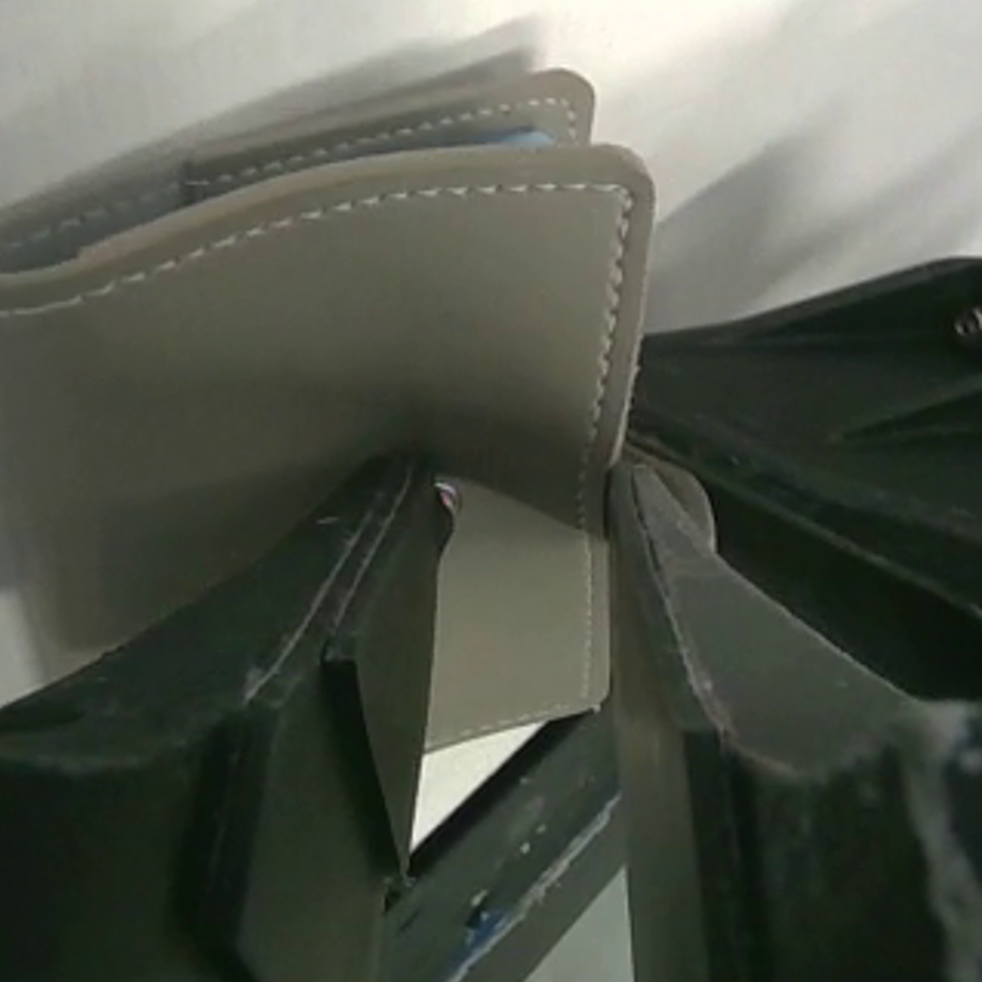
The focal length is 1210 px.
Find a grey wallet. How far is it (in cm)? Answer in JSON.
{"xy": [210, 324], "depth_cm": 12.2}
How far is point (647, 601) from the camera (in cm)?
9.6
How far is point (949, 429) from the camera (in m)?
0.20
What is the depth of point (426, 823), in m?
0.27
